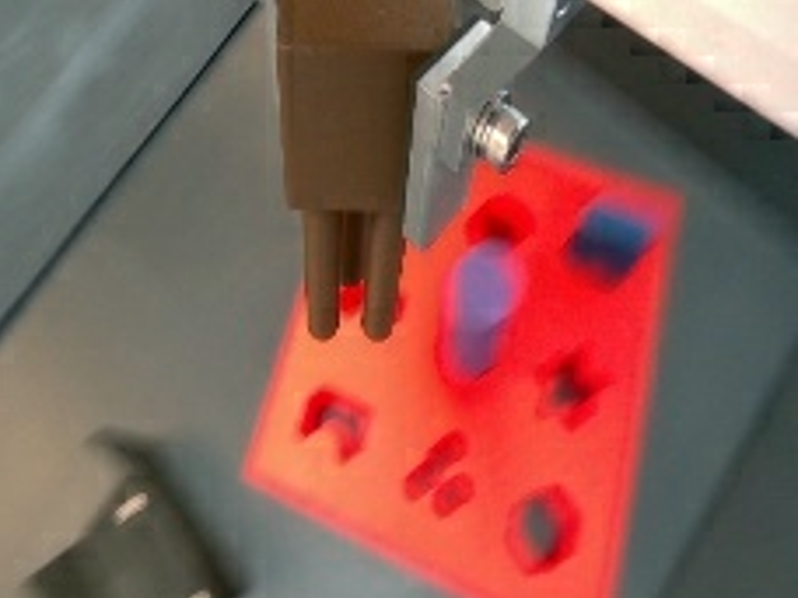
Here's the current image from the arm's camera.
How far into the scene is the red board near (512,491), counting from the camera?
34.1 centimeters
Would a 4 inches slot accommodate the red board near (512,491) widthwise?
No
